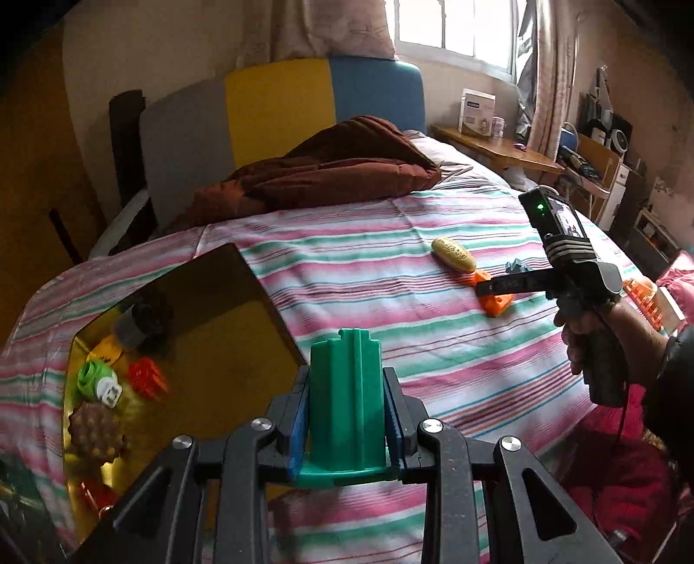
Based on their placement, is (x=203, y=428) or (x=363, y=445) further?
(x=203, y=428)

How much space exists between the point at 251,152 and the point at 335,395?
964 mm

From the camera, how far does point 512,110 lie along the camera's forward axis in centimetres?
105.4

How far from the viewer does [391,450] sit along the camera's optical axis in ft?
0.265

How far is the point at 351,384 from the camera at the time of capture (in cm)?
9.3

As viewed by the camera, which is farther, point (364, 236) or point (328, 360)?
point (364, 236)

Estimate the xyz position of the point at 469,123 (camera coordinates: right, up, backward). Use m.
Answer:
(0.584, 0.842, -0.938)

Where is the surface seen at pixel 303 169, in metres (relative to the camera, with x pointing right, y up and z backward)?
(-0.080, 0.261, -0.470)

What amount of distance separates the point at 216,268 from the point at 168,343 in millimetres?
111

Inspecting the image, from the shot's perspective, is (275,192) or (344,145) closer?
(275,192)

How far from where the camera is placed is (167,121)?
0.641 metres

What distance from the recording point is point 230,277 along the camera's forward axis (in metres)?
0.324

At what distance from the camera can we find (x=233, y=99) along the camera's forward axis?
2.189 feet

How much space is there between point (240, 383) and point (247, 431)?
179 millimetres

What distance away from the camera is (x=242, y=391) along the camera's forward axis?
228mm

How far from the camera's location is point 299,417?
86 mm

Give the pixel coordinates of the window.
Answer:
(451, 26)

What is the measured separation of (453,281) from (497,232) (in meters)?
0.196
